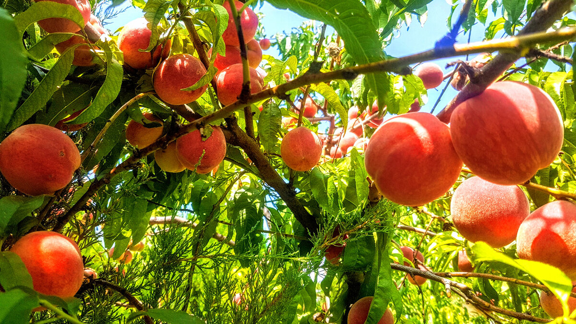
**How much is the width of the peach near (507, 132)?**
Around 2.8 inches

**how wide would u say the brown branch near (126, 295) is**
Around 0.3 inches

